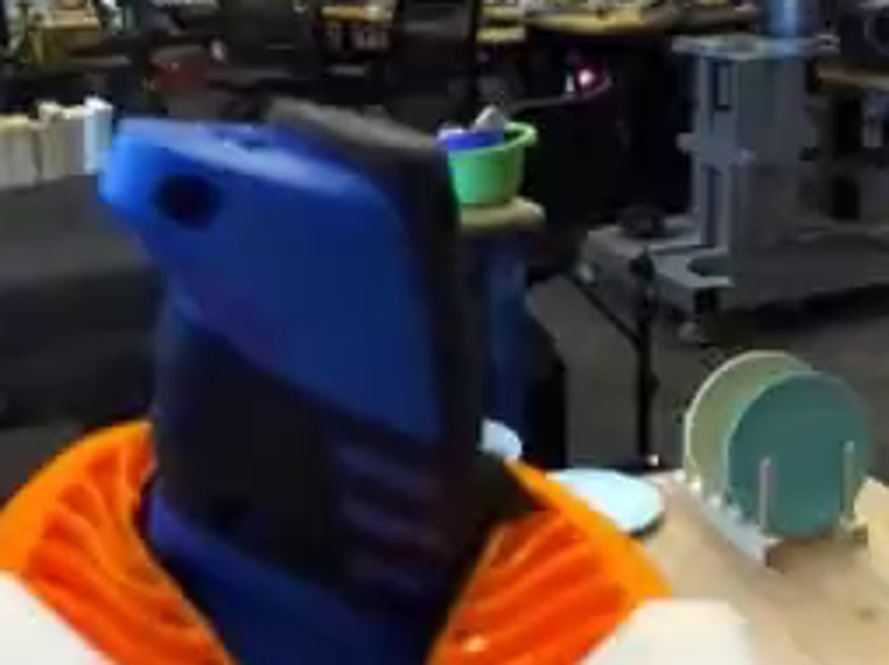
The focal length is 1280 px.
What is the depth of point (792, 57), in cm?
380.0
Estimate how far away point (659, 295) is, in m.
3.91
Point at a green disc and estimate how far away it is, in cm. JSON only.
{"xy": [803, 418], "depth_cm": 88.1}
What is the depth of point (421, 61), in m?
5.03
